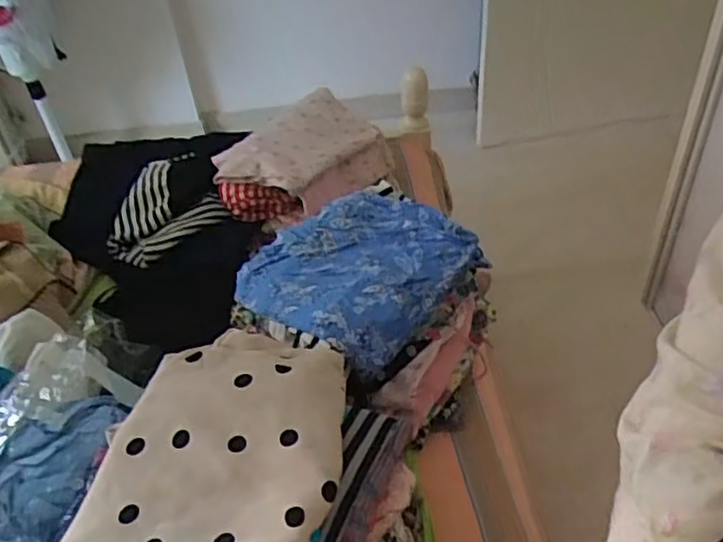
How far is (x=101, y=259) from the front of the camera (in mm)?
1053

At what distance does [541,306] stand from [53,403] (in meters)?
1.179

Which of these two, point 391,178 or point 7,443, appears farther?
point 391,178

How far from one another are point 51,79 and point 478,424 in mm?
1658

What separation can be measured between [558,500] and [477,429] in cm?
59.2

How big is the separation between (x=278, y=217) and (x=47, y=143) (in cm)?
134.9

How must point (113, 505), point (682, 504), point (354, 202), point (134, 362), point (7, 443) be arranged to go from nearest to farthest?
point (682, 504) < point (113, 505) < point (7, 443) < point (134, 362) < point (354, 202)

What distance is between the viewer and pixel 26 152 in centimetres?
206.5

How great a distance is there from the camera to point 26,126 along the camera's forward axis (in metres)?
2.003

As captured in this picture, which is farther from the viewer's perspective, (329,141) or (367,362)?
(329,141)

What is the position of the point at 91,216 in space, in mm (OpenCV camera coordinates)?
(-469, -95, 1124)

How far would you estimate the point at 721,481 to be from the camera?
32.0 centimetres

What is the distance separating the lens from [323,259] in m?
0.799

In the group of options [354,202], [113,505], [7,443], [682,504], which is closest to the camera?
[682,504]

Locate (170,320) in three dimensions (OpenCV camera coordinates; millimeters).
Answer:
(-327, 84, 1109)

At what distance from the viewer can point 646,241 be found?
1.657 meters

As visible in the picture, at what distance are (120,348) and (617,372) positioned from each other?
1274 mm

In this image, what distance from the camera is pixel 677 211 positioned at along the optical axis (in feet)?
3.933

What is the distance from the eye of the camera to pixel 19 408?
2.304 ft

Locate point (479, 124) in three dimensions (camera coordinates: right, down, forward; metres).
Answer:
(0.357, -0.442, 1.959)

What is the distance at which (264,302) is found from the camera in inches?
30.71

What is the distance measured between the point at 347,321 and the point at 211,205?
1.495ft

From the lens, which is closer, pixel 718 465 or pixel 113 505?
pixel 718 465
